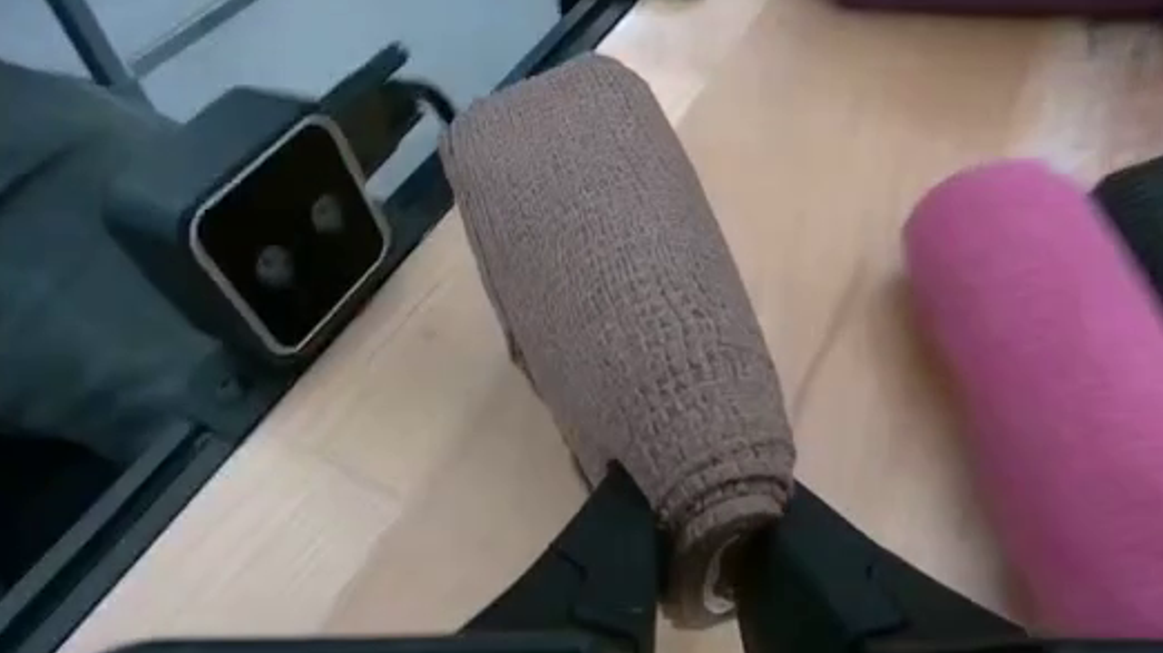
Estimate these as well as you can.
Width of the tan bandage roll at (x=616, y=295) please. 4 centimeters.
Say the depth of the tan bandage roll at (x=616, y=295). 10 centimeters.
